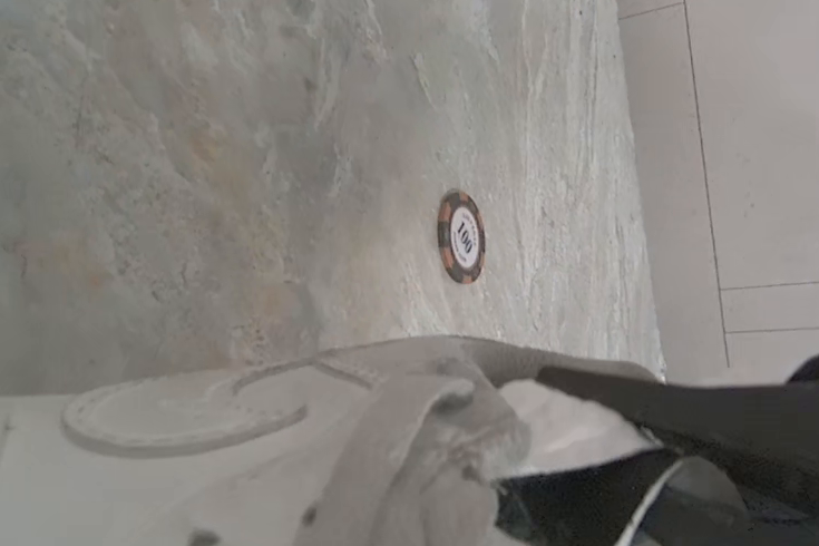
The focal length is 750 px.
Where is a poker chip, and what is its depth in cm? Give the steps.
Location: (462, 236)
Edges: (461, 192), (461, 283)
Size in pixels = 283 - 192 = 91 px
Actual size: about 3.9 cm
Depth = focal length * actual size / size in pixels = 750 * 3.9 / 91 = 32.1 cm
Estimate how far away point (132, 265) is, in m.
0.187
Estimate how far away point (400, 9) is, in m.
0.308
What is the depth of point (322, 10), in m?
0.262
